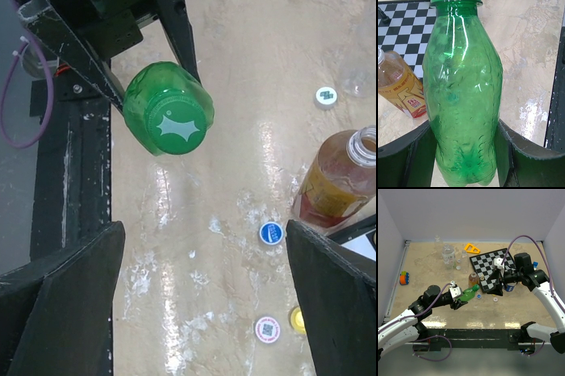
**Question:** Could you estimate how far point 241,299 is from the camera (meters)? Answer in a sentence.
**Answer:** The distance between the camera and point 241,299 comes out to 0.382 m.

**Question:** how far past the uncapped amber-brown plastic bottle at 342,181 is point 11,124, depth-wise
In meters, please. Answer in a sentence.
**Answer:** Subtracting the depth of the uncapped amber-brown plastic bottle at 342,181 from that of point 11,124 gives 0.249 m.

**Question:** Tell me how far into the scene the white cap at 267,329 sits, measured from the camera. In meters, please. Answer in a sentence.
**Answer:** The camera is separated from the white cap at 267,329 by 0.357 m.

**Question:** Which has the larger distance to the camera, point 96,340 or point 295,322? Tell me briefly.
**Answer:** For point 96,340 versus point 295,322, the deeper object is point 295,322.

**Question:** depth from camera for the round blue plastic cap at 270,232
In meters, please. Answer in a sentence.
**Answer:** In camera coordinates, the round blue plastic cap at 270,232 has a depth of 0.385 m.

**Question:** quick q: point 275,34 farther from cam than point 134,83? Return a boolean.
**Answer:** True

